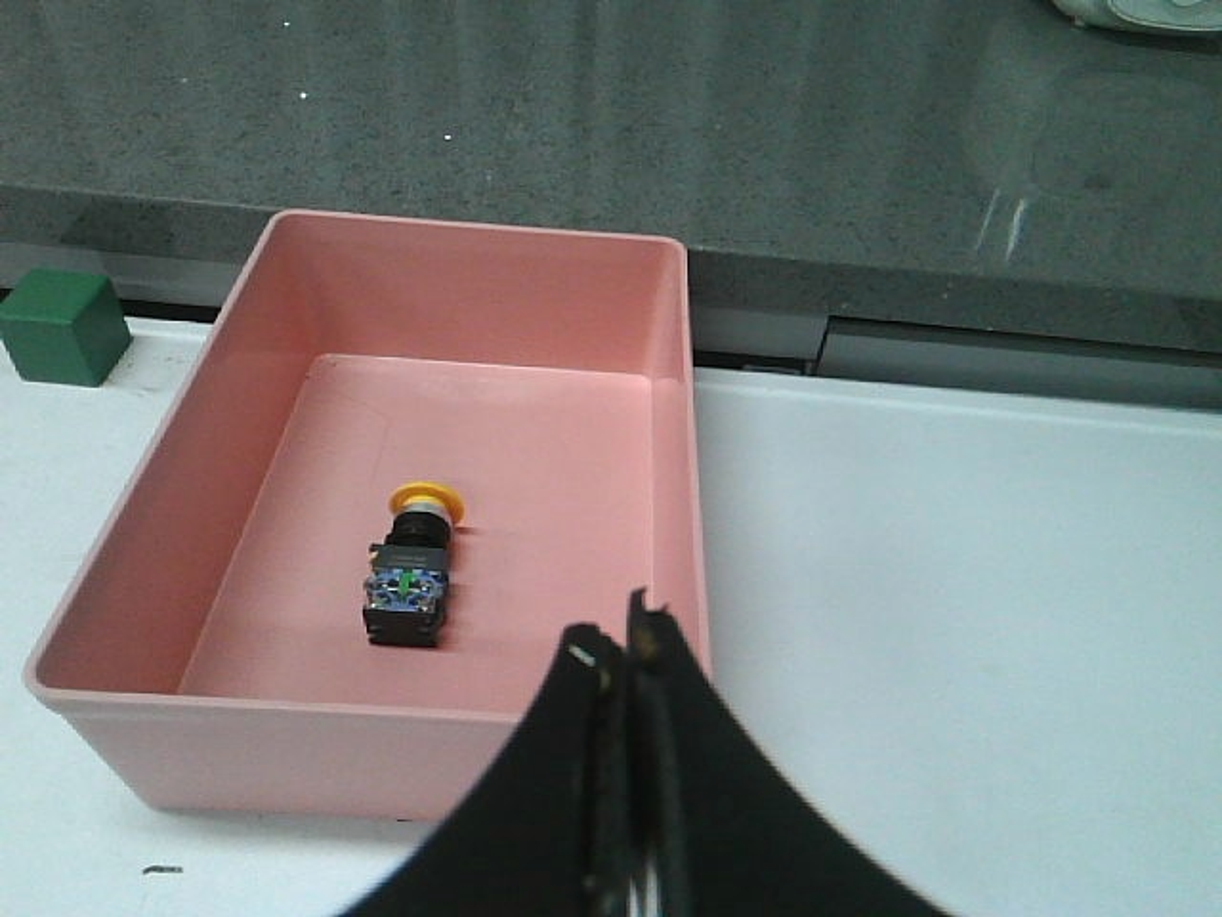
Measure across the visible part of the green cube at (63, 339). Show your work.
True size ≈ 6.5 cm
Edge pixels: (60, 381), (70, 272)
Size in the image = √((70 − 60)² + (381 − 272)²) = 109 px
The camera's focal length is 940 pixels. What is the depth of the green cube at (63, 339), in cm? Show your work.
Distance = focal length × true size ÷ size in the image = 940 × 6.5 ÷ 109 = 56.1 cm
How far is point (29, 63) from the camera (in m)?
0.669
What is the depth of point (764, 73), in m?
0.756
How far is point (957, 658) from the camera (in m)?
0.475
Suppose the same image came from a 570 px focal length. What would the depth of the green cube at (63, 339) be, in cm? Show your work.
Distance = focal length × true size ÷ size in the image = 570 × 6.5 ÷ 109 = 34.0 cm
